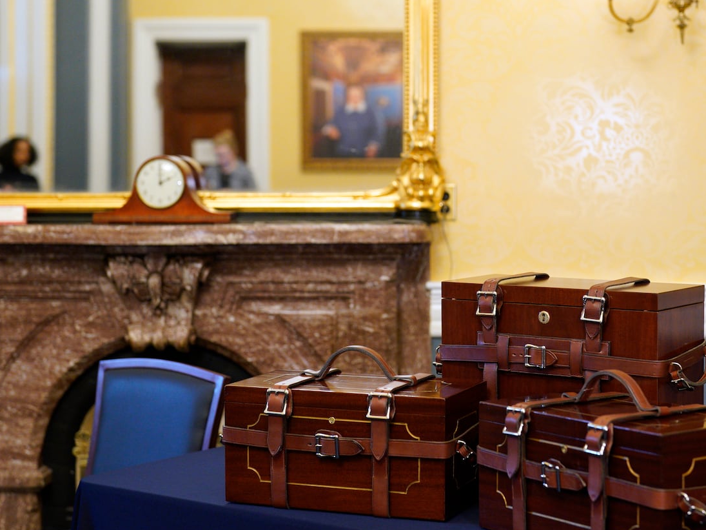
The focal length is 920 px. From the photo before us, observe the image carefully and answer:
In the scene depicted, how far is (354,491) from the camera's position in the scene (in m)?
1.64

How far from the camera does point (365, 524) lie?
159 cm

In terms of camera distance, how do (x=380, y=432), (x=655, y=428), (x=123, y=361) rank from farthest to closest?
(x=123, y=361) > (x=380, y=432) > (x=655, y=428)

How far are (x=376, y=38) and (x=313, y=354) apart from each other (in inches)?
46.5

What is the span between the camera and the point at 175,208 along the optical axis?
3.38 m

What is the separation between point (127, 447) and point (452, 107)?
164cm

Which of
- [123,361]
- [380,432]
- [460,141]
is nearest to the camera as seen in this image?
[380,432]

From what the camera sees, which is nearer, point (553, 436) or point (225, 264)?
point (553, 436)

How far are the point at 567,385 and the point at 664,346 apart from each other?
0.19m

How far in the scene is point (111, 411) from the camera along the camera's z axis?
8.86ft

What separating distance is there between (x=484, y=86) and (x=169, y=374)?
1.55 m

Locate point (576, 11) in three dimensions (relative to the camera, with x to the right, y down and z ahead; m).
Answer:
(0.81, -0.92, 3.29)

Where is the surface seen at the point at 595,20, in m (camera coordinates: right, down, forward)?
(0.88, -0.88, 3.28)

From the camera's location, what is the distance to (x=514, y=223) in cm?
336

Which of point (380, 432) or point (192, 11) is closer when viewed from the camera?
point (380, 432)

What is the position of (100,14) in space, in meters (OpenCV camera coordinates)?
(-0.94, -0.94, 3.49)

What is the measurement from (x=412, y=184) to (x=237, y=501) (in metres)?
1.81

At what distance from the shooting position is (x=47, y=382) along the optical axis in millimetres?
3537

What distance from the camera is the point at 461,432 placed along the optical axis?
1648 mm

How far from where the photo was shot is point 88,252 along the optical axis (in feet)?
11.2

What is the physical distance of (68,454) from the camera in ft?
11.9

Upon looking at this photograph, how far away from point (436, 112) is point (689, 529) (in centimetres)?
225

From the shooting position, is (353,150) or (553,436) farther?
(353,150)
